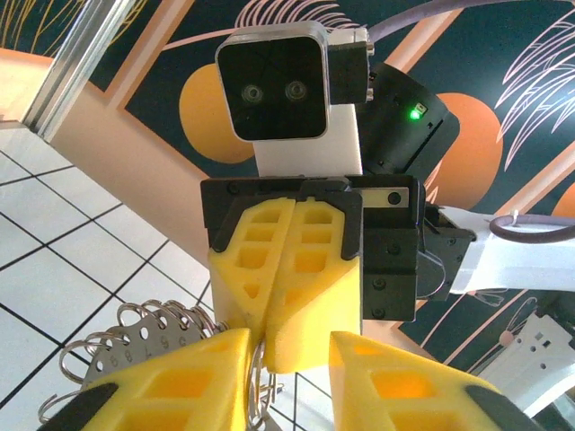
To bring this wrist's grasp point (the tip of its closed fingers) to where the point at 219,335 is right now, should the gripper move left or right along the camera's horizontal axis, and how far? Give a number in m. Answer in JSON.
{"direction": "left", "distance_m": 0.017}

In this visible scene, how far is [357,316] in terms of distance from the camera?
0.366ft

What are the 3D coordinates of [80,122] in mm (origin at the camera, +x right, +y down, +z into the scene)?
(-385, -178, 660)

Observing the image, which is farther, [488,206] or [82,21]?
[488,206]

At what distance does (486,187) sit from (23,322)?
2.381 feet

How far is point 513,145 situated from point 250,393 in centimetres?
71.3

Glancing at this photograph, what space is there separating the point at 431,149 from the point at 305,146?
10.6 centimetres

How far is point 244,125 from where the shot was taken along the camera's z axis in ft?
0.498

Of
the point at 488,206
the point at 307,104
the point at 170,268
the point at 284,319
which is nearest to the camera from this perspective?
the point at 284,319

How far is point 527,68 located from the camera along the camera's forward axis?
0.595 meters

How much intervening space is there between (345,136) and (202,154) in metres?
0.545

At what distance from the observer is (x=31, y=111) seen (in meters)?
0.625

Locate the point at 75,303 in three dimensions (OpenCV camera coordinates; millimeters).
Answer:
(-237, 96, 396)

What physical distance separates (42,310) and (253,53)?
1.206 ft

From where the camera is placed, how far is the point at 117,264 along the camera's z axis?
0.490 m

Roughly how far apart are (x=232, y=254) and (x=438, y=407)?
0.075 m

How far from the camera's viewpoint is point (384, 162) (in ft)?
0.727

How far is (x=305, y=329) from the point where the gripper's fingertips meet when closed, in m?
0.007

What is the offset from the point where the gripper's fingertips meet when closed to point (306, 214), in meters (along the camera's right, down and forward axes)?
(0.006, -0.035, 0.040)

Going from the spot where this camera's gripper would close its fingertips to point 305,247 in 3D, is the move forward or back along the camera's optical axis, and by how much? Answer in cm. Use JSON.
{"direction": "forward", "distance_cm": 2.3}

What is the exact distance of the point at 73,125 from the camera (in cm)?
66.2

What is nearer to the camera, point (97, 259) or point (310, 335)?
point (310, 335)

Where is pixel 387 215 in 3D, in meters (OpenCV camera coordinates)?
(0.048, -0.001, 0.167)

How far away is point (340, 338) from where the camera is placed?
0.085m

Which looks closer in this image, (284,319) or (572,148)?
(284,319)

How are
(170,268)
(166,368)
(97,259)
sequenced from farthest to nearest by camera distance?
1. (170,268)
2. (97,259)
3. (166,368)

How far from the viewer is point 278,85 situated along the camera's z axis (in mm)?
140
